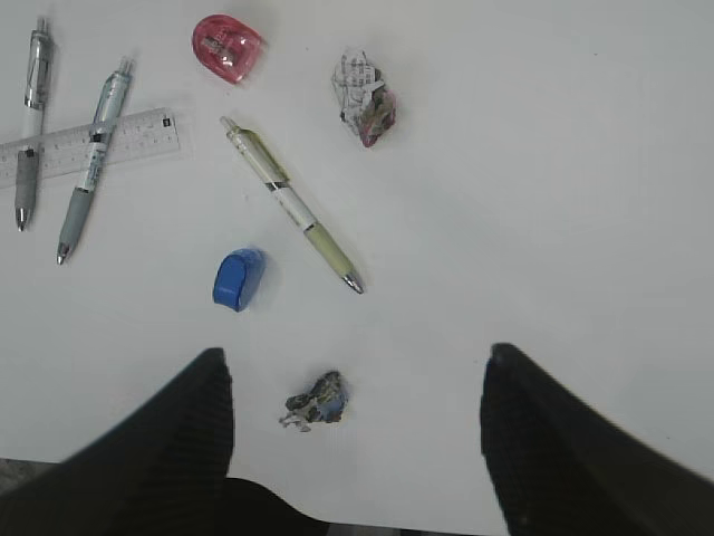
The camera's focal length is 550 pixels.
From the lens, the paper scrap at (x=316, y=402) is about 13.5 in away.
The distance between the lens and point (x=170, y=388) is 3.8 in.
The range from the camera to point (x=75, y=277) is 15.3 in.
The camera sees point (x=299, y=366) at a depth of 14.5 in.
